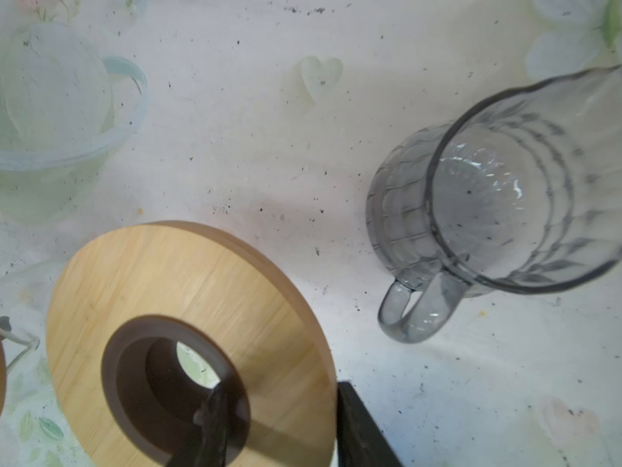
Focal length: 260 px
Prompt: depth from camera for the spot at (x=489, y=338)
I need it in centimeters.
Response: The spot at (x=489, y=338) sits about 20.3 cm away.

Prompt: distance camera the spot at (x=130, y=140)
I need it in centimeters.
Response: Approximately 23.8 cm.

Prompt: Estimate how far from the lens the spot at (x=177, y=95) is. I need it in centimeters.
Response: Its depth is about 23.3 cm.

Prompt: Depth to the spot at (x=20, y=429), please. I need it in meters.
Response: Roughly 0.251 m.

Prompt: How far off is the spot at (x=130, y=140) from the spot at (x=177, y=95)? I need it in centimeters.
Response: Looks like 6.1 cm.

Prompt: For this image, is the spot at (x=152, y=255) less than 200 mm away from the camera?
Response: yep

